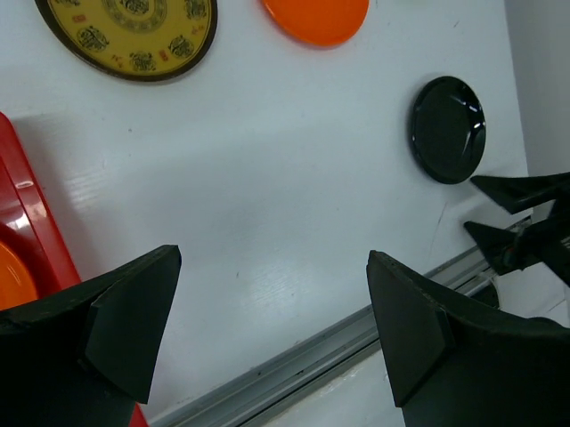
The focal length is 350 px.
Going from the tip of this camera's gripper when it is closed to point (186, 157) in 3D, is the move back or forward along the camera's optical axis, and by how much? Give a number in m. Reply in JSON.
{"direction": "forward", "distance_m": 0.197}

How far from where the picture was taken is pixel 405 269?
4.57 inches

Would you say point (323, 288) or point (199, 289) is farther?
point (323, 288)

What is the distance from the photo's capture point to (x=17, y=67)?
0.282 meters

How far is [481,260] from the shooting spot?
56.0cm

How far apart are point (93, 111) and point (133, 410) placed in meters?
0.279

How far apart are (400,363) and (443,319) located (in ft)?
0.118

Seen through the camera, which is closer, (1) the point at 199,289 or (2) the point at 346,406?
(1) the point at 199,289

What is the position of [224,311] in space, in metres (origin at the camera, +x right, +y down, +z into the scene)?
(-0.064, 0.101, 0.373)

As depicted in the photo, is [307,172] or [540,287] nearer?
[307,172]

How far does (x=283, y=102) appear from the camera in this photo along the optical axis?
1.277 feet

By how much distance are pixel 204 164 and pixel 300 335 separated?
229 mm

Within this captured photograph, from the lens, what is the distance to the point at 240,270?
1.240 ft

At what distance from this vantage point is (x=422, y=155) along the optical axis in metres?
0.466

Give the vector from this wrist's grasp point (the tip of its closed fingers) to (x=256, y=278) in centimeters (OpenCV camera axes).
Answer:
(-2.6, 5.2, 23.7)

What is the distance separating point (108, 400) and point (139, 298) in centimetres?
2.9

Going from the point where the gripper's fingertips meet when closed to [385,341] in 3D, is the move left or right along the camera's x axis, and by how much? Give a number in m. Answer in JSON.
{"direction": "right", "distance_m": 0.041}

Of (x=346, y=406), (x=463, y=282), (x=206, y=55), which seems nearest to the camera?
(x=206, y=55)

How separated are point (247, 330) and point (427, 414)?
1.047ft

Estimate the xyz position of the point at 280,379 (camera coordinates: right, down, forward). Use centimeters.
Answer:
(-0.6, 19.3, 41.3)

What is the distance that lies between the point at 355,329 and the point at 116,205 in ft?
1.065

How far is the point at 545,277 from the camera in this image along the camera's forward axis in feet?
2.100

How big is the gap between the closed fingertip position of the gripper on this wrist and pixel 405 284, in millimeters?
63

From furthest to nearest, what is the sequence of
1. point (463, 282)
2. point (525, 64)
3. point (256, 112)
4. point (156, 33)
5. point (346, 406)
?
1. point (525, 64)
2. point (463, 282)
3. point (346, 406)
4. point (256, 112)
5. point (156, 33)

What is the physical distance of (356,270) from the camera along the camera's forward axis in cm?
44.9

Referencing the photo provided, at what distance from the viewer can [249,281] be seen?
384 mm

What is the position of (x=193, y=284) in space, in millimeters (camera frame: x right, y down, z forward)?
(-93, 69, 356)
